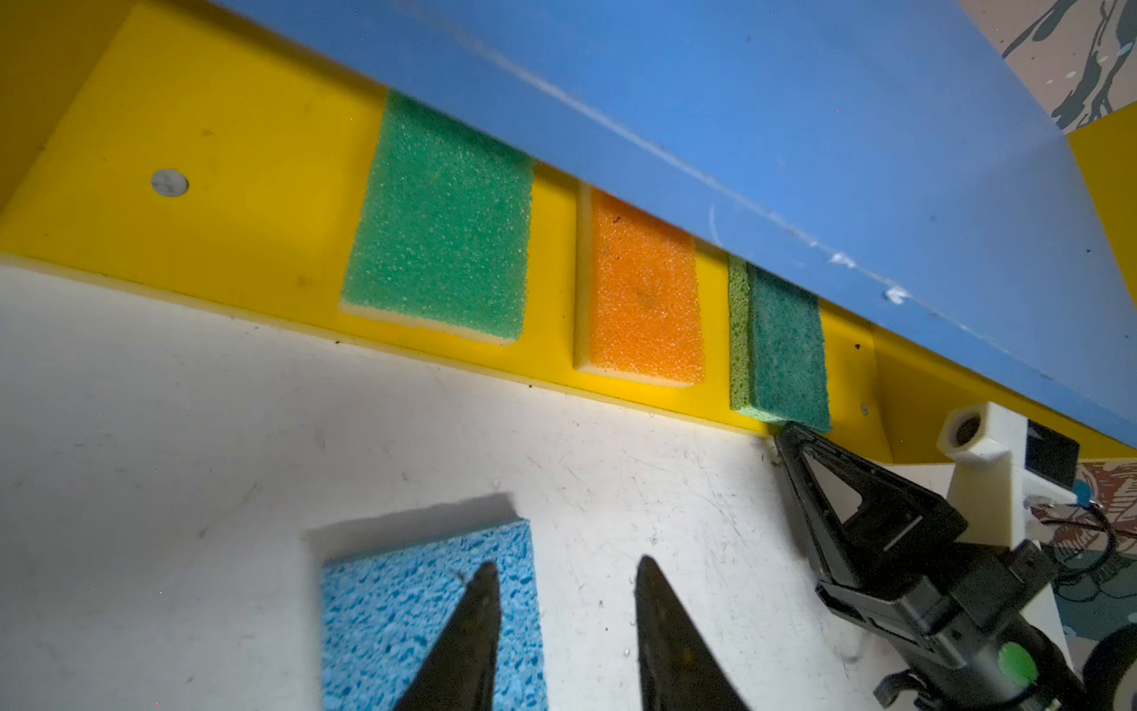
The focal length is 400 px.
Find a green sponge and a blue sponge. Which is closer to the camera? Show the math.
Green sponge: pixel (440, 253), depth ~ 16.0 cm
Blue sponge: pixel (392, 596), depth ~ 13.9 cm
Comparison: 13.9 < 16.0
Closer: blue sponge
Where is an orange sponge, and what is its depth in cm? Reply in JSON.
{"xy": [637, 285], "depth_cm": 20.5}
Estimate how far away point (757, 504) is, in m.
0.253
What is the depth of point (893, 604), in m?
0.177
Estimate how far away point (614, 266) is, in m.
0.201
